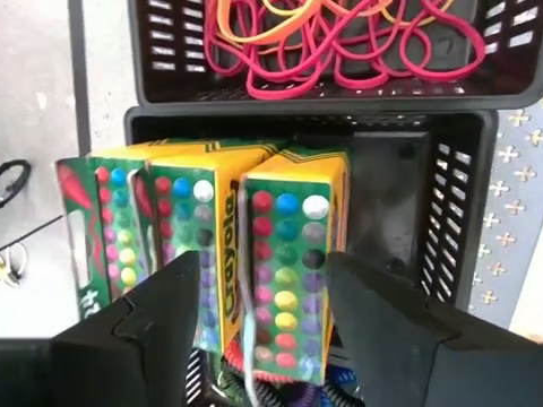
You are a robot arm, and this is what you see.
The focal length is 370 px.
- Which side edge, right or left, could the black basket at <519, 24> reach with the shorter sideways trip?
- Right.
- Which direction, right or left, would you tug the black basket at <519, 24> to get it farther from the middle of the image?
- Right.
